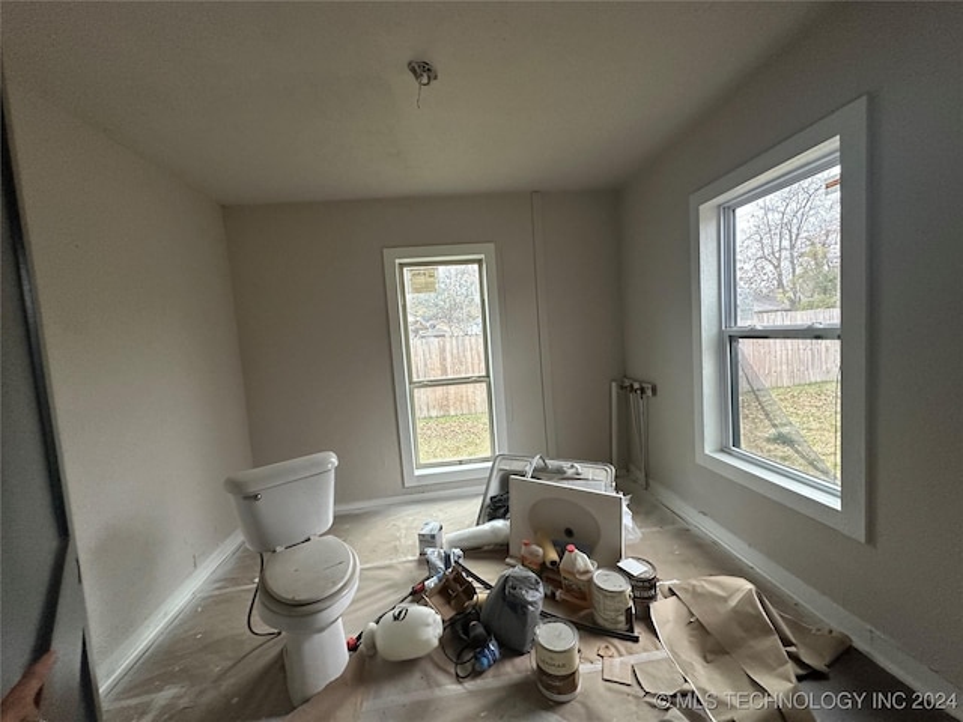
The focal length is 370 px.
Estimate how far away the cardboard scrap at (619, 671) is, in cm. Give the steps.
Endpoints: (601, 675), (633, 675)
Actual size ≈ 11.2 cm
Apparent size = 633 − 601 = 32 px
Depth = focal length × actual size ÷ apparent size = 370 × 11.2 ÷ 32 = 129.5 cm
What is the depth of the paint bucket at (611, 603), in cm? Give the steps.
Endpoints: (609, 568), (613, 631)
Actual size ≈ 24.2 cm
Apparent size = √((613 − 609)² + (631 − 568)²) = 63 px
Depth = focal length × actual size ÷ apparent size = 370 × 24.2 ÷ 63 = 142.1 cm
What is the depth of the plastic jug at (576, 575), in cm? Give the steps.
Endpoints: (573, 544), (573, 597)
Actual size ≈ 22.4 cm
Apparent size = 597 − 544 = 53 px
Depth = focal length × actual size ÷ apparent size = 370 × 22.4 ÷ 53 = 156.4 cm
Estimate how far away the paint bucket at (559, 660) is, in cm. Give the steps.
Endpoints: (556, 620), (558, 702)
Actual size ≈ 26.7 cm
Apparent size = √((558 − 556)² + (702 − 620)²) = 82 px
Depth = focal length × actual size ÷ apparent size = 370 × 26.7 ÷ 82 = 120.5 cm
